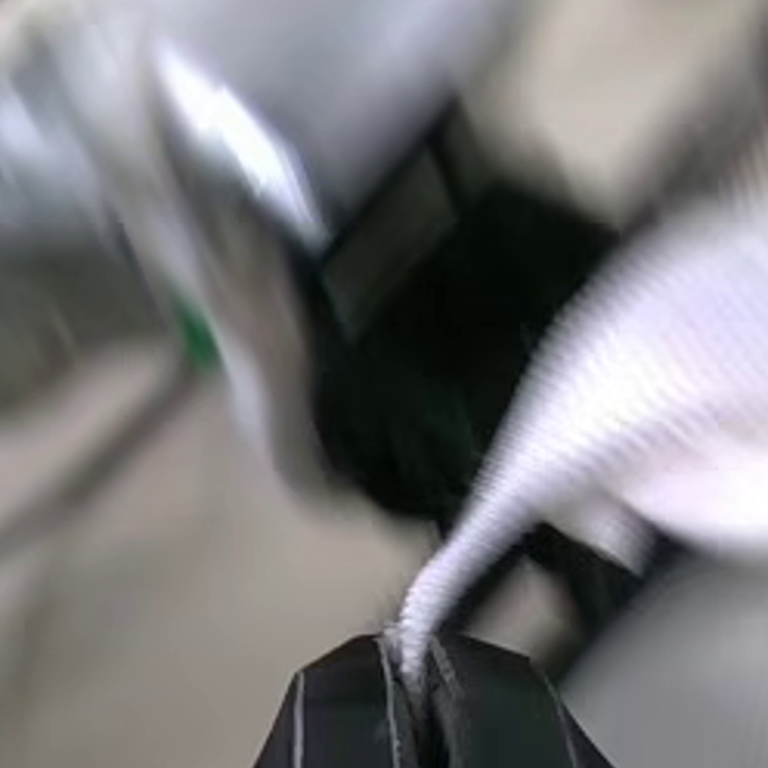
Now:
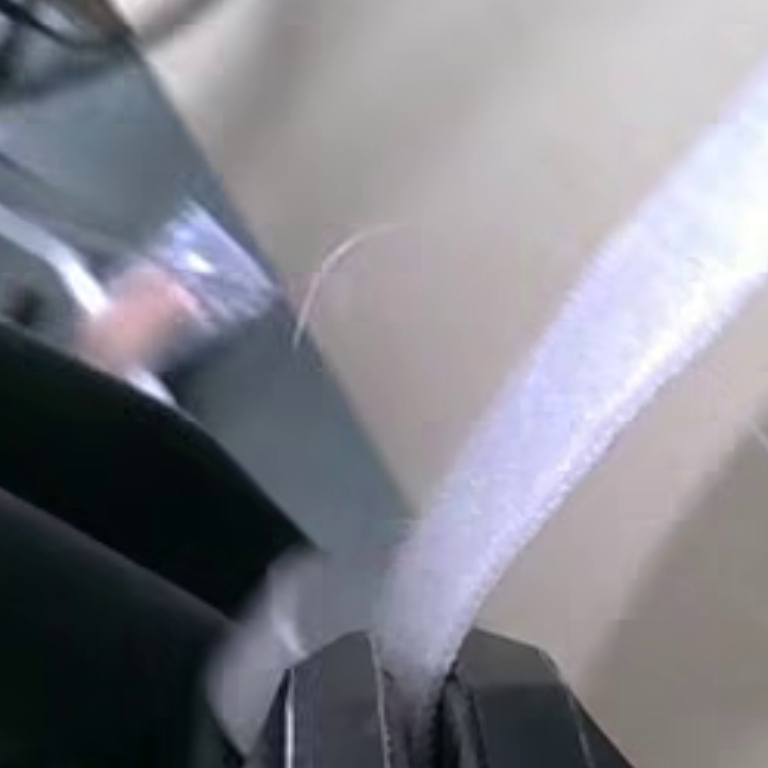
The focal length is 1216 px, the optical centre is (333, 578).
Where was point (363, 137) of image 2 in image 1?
[78, 746]
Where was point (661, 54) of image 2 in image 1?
out of view
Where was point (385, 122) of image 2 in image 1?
[97, 740]
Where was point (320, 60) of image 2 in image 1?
[60, 640]
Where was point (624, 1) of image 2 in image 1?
hidden
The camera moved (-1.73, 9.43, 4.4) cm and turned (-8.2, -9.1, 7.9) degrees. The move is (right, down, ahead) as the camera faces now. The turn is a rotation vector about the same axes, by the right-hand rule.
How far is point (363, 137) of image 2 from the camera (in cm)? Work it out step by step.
Same point in image 1: (78, 746)
Lens distortion: small
Without the rotation = (78, 746) rotated by (8.2, 9.1, -7.9) degrees = (289, 589)
Parallax in y = 589 − 137 = 452 px
Pixels from centre = 589 − 578 = 11 px
Depth = (focal length × move down − pixels from centre × move ahead) / parallax = (1216 × 9.43 − 11 × 4.4) / 452 = (11466.88 − 48.4) / 452 = 11418.48 / 452 = 25.3 cm
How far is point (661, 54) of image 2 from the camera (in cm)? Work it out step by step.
Same point in image 1: out of view, so can't triangulate
Depth by eye ≈ 19.8 cm
